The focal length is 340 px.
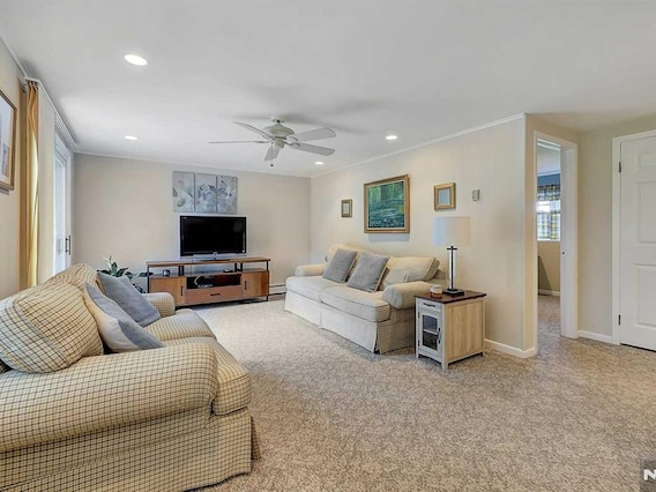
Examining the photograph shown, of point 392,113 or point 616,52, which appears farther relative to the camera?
point 392,113

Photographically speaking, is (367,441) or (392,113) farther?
(392,113)

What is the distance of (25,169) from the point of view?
8.11 feet

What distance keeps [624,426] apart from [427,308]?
149 centimetres

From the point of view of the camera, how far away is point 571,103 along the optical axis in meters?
2.76

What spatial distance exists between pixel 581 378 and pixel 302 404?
220 centimetres

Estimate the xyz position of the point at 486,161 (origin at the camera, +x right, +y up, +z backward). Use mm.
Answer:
(1621, 863, -3355)

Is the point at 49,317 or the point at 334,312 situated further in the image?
the point at 334,312

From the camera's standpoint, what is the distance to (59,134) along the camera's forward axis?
3792 mm

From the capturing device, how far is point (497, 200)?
129 inches

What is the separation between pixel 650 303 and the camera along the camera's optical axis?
3115 mm

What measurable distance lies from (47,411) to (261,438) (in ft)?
3.47

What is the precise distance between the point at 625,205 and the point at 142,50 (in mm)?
4360

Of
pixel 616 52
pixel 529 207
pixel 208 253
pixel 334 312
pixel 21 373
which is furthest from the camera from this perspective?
pixel 208 253

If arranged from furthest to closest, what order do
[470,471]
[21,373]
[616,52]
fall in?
1. [616,52]
2. [470,471]
3. [21,373]

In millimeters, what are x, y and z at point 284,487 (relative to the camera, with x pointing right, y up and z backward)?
(-195, -1107, -1552)

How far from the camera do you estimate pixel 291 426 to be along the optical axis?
2.04 metres

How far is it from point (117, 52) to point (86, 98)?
1032 millimetres

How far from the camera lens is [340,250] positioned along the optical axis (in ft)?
16.2

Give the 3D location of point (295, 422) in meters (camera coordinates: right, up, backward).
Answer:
(-0.20, -1.09, -2.10)

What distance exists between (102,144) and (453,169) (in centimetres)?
440

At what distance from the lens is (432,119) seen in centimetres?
324

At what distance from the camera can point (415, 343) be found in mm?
3331
